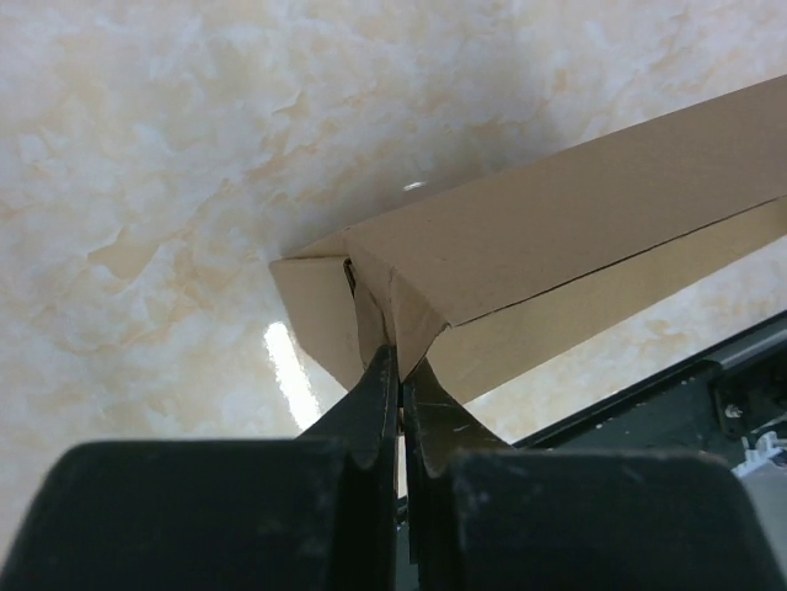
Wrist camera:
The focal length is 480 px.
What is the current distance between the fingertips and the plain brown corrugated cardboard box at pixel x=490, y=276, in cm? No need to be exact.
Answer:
Close to 4 cm.
